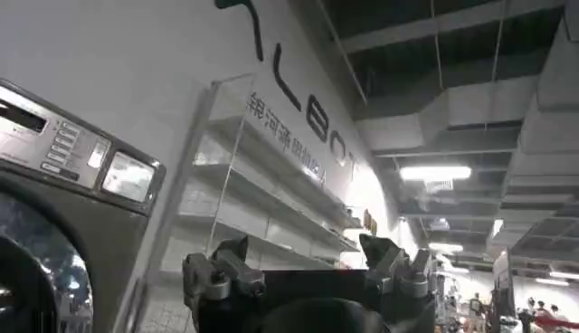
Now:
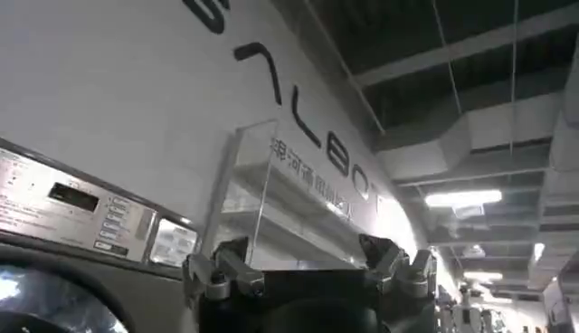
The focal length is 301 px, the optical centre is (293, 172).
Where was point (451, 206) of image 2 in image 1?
[424, 180]
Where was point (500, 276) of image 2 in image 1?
[461, 248]
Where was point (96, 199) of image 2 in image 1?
[43, 121]
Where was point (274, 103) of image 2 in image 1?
[255, 58]
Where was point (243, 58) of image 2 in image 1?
[224, 7]
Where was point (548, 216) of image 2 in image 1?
[510, 195]
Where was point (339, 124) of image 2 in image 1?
[321, 88]
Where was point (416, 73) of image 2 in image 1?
[404, 43]
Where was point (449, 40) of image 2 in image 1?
[438, 11]
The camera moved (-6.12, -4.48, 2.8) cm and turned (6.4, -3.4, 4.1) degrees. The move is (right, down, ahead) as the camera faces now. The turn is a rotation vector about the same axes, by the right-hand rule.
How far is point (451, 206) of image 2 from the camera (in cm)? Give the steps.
Match in image 1: (424, 180)
Lens distortion: small
With the camera's turn undone = (424, 180) rotated by (-6.4, 3.4, -4.1) degrees = (448, 204)
Shift in x = 448 - 451 = -3 px, too small to triangulate
Estimated depth ~ 647.9 cm
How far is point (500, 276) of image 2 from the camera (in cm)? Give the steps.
Match in image 1: (461, 248)
Lens distortion: small
With the camera's turn undone = (461, 248) rotated by (-6.4, 3.4, -4.1) degrees = (498, 275)
Shift in x = 498 - 500 = -2 px, too small to triangulate
Estimated depth ~ 750.4 cm
